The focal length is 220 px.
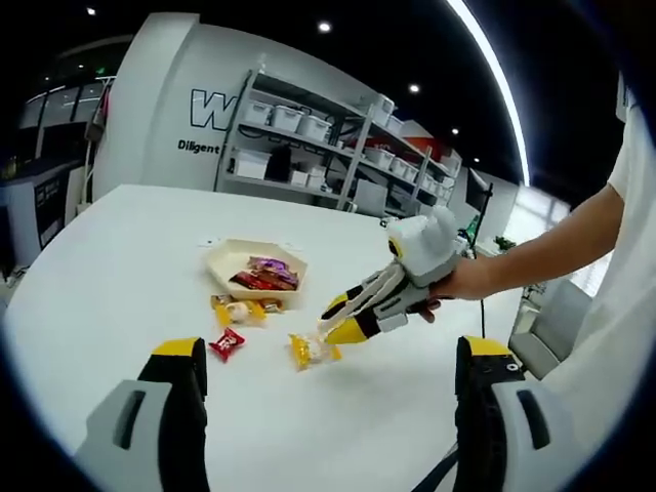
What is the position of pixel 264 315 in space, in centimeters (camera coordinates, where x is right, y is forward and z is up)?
(-10.3, 30.8, -10.6)

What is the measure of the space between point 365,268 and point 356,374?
402 mm

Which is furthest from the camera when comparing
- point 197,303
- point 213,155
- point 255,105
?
point 213,155

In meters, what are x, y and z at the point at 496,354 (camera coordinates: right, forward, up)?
(0.079, 0.072, -0.052)

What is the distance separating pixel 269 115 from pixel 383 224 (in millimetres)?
1712

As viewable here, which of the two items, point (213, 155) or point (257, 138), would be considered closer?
point (213, 155)

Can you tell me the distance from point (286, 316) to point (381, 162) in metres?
3.065

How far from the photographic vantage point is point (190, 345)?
0.255ft

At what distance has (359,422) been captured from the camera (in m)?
0.191

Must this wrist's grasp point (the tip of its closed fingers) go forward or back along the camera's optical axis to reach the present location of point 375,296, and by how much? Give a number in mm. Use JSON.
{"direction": "forward", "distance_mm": 128}

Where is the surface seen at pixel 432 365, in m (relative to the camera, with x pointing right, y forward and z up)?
(0.176, 0.312, -0.211)

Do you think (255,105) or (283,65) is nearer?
(255,105)

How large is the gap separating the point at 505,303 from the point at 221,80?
10.743ft

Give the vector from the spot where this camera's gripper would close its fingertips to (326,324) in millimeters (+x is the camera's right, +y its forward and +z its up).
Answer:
(-6, 164, -59)

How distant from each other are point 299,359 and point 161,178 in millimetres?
2727

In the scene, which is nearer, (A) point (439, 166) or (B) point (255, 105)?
(B) point (255, 105)

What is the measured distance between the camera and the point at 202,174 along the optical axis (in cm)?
219.1

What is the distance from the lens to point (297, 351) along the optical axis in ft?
0.870

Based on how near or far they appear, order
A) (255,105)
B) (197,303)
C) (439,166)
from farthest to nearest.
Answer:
(439,166) → (255,105) → (197,303)

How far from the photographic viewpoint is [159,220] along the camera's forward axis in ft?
1.587

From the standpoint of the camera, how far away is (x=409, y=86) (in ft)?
9.222

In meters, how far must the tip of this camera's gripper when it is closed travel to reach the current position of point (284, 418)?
0.154

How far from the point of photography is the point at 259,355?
9.88 inches

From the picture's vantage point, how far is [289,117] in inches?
76.64

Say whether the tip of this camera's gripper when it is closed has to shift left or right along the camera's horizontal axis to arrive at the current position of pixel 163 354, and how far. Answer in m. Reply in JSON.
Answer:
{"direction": "left", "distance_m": 0.073}

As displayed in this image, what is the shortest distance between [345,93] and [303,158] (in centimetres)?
123.7

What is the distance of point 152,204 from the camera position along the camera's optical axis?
0.567m
